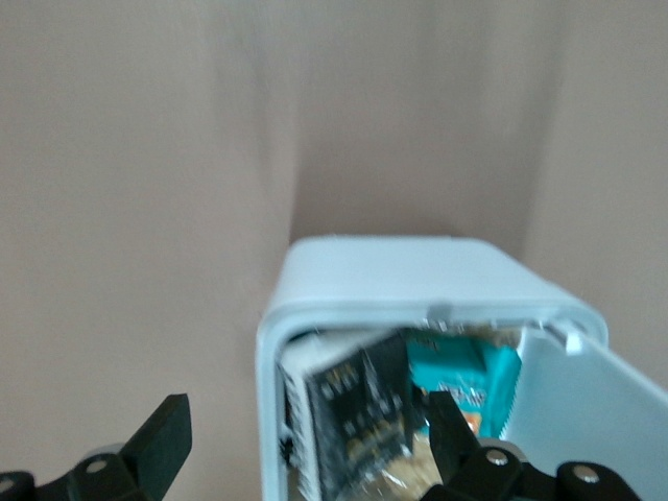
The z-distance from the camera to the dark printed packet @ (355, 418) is 16.6cm.
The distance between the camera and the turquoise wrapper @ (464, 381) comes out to 18.7cm.
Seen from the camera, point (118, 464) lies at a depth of 10.4cm.
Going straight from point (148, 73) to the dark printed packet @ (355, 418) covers 22.0cm.
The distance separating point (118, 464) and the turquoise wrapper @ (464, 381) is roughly 14.3cm.
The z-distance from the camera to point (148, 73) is 23.4cm.
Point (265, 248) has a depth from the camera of 26.9cm.
